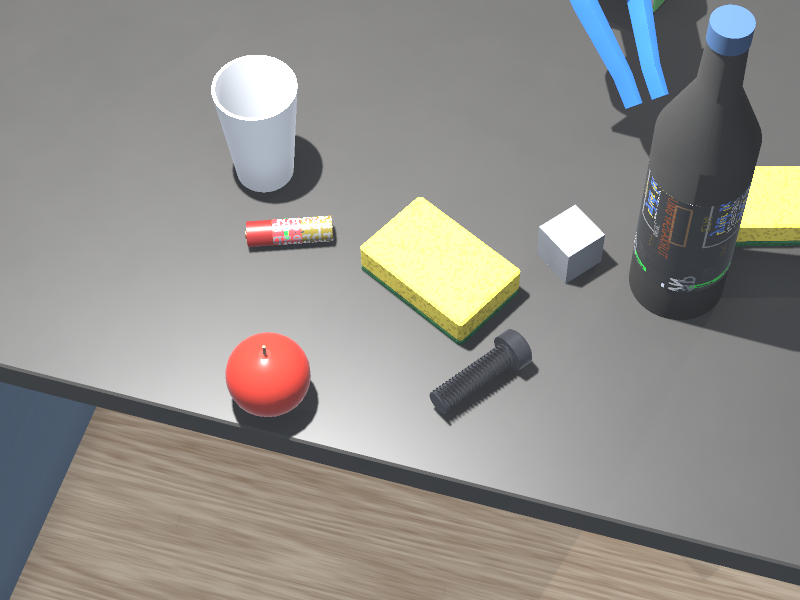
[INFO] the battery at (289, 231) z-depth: 4 feet
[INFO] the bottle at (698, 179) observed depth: 4 feet
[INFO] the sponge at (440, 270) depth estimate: 4 feet
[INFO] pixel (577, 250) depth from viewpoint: 4 feet
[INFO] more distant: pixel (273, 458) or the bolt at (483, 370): pixel (273, 458)
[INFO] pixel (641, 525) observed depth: 4 feet
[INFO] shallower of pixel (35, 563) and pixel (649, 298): pixel (649, 298)
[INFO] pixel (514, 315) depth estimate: 4 feet
